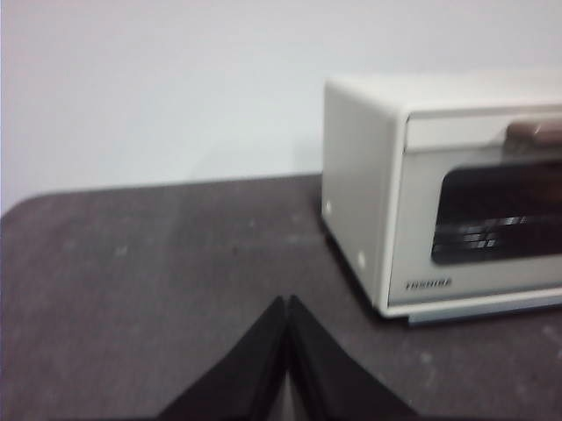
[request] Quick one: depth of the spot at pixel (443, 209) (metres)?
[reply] About 0.305 metres from the camera.
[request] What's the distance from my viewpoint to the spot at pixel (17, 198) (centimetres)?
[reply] It's roughly 69.3 centimetres from the lens.
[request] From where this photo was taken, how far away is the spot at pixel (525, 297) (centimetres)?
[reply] Its depth is about 35.5 centimetres.
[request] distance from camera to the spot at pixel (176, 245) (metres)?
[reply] The spot at pixel (176, 245) sits about 0.520 metres away.
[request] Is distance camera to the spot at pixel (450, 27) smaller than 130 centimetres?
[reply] Yes.
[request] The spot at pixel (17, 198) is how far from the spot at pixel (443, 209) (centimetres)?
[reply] approx 70.4 centimetres
